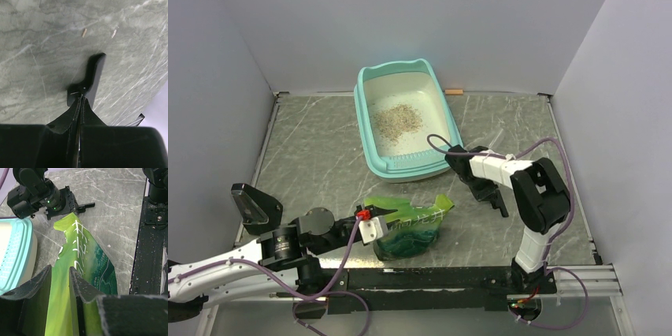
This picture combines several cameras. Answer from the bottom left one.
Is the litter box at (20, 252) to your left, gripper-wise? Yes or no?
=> Yes
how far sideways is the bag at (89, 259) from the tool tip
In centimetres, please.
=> Right: 5 centimetres
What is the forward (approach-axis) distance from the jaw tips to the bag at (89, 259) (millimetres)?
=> 65 millimetres
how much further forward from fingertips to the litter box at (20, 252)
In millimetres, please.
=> 165 millimetres
